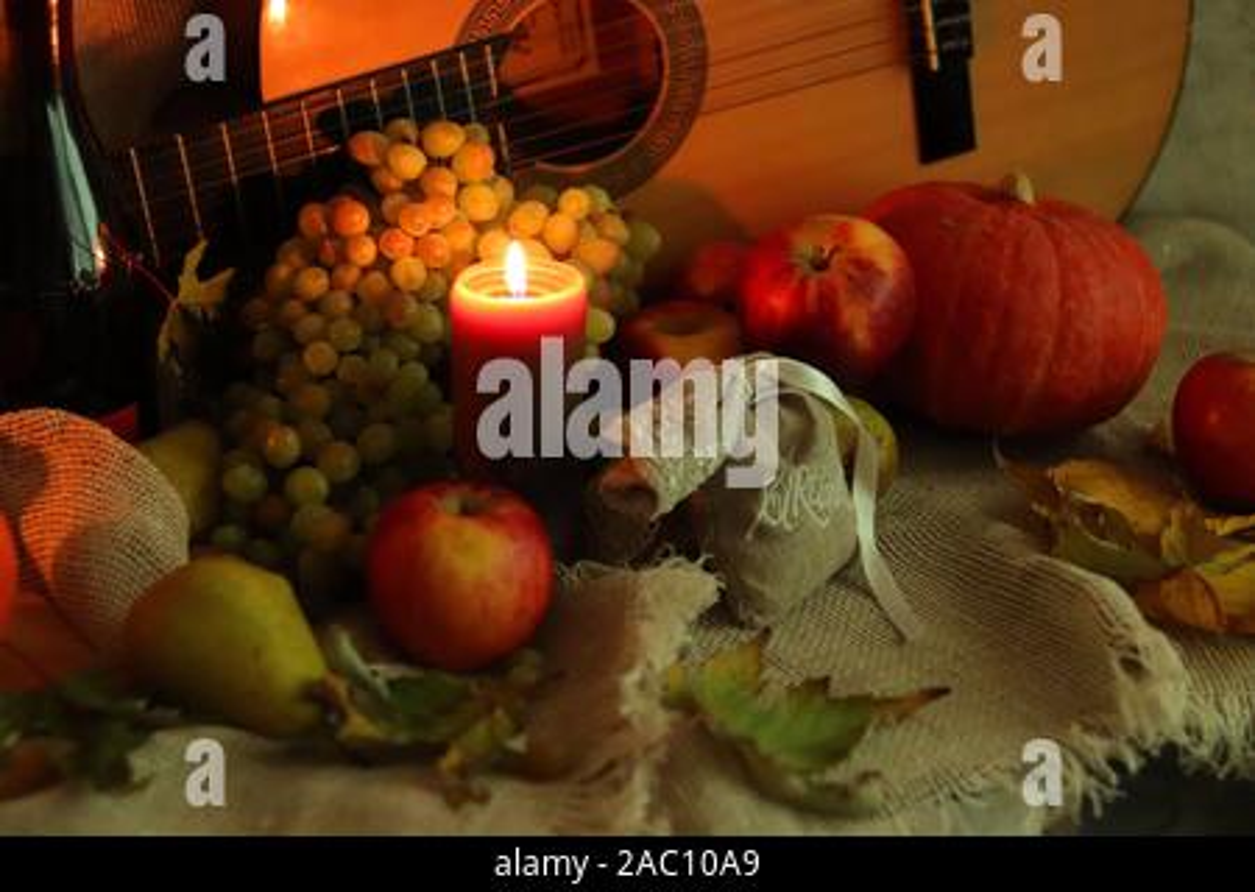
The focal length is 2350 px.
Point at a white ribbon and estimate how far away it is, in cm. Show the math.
Location: (860, 491)
Edges: (804, 363), (913, 639)
Apparent size = √((913 − 804)² + (639 − 363)²) = 297 px
True size ≈ 12.3 cm
Depth = focal length × true size ÷ apparent size = 2350 × 12.3 ÷ 297 = 97.3 cm
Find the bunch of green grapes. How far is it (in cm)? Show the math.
Location: (386, 338)
Edges: (230, 550), (503, 177)
Apparent size = √((503 − 230)² + (550 − 177)²) = 462 px
True size ≈ 20.0 cm
Depth = focal length × true size ÷ apparent size = 2350 × 20.0 ÷ 462 = 101.7 cm
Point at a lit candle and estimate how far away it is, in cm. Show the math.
Location: (508, 333)
Edges: (458, 461), (545, 260)
Apparent size = √((545 − 458)² + (461 − 260)²) = 219 px
True size ≈ 9.0 cm
Depth = focal length × true size ÷ apparent size = 2350 × 9.0 ÷ 219 = 96.6 cm
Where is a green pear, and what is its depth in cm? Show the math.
Location: (230, 645)
Edges: (146, 595), (319, 709)
Apparent size = √((319 − 146)² + (709 − 595)²) = 207 px
True size ≈ 7.7 cm
Depth = focal length × true size ÷ apparent size = 2350 × 7.7 ÷ 207 = 87.4 cm
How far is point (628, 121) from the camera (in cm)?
116.5
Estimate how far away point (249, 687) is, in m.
0.872
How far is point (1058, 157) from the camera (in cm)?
121.5
